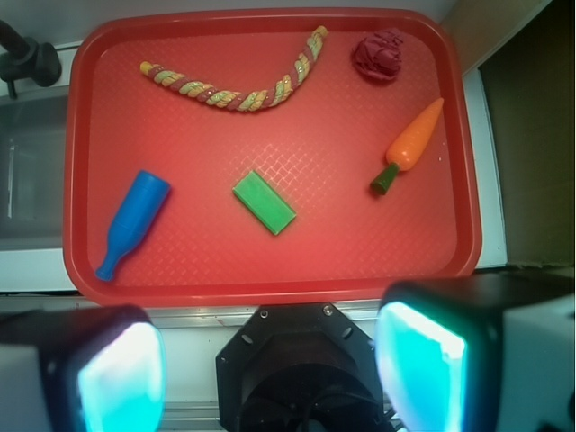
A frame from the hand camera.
So how far away from us is the bottle at (134, 223) in this picture? Give it in cm.

26.8 centimetres.

distance from camera to the spot at (253, 198)? Give it in cm.

28.3 centimetres.

Along the viewing direction, how far away is the spot at (239, 147)? Give it in cm.

29.8 centimetres.

how far is it the bottle at (134, 223) to the spot at (253, 198)
Give it in cm.

11.1 centimetres.

